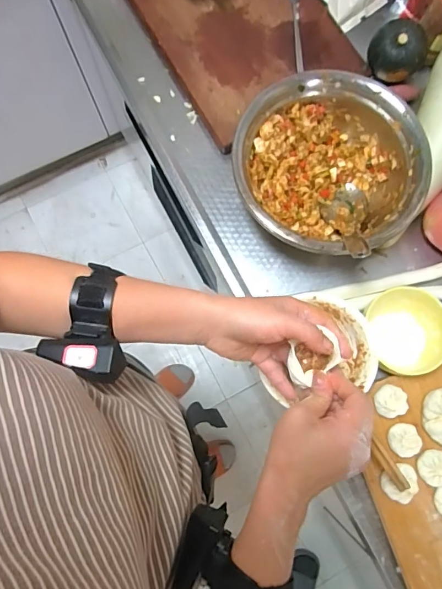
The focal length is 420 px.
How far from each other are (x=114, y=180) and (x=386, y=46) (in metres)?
1.12

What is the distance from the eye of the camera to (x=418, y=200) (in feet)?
1.78

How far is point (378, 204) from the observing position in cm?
63.0

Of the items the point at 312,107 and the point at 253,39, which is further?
the point at 253,39

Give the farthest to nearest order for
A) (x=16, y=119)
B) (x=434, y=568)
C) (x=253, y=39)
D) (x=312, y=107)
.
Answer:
(x=16, y=119) → (x=253, y=39) → (x=312, y=107) → (x=434, y=568)

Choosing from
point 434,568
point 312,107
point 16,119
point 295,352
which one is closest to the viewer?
point 295,352

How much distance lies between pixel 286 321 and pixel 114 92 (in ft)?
4.00

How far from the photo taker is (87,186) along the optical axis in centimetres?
156.0

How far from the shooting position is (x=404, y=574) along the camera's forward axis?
50.9 cm

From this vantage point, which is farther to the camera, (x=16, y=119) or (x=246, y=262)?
(x=16, y=119)

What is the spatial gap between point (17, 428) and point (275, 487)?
19.7cm

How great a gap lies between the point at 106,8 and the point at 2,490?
0.88 meters

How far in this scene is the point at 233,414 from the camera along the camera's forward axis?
1345 mm

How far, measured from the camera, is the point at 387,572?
1.713 ft

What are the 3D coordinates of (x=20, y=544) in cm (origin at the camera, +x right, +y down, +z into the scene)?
(-10.5, 13.0, 21.9)

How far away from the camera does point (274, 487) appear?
1.084 feet

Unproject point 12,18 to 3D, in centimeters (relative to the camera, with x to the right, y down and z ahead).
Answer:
(-49.2, -65.1, 103.2)

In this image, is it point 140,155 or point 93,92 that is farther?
point 140,155

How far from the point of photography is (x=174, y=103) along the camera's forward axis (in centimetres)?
68.9

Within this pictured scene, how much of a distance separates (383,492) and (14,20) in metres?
1.25

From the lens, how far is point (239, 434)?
132.5 centimetres

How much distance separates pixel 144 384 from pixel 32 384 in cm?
19.9

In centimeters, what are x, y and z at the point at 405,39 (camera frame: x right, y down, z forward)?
(27.9, -38.4, 64.1)
